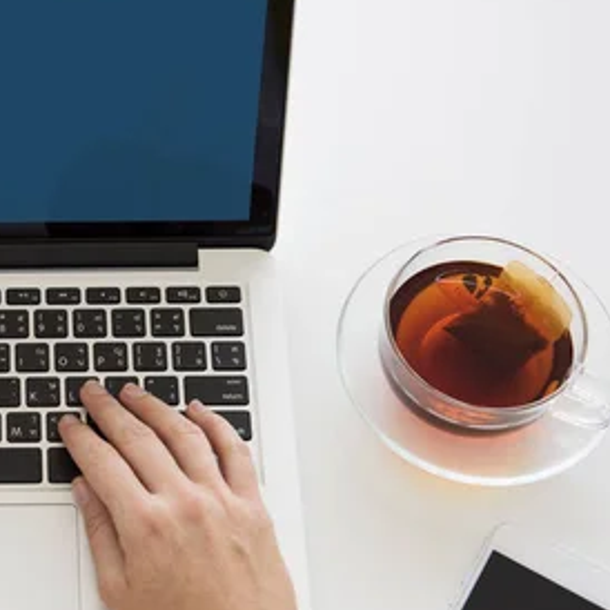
distance from the cup of tea at pixel (490, 339) to the glass cup at pixel (566, 368)? No need to be exact.
Answer:
approx. 4cm
How wide is the glass saucer from the gripper's point of view? No need to be exact.
Answer:
approx. 13cm
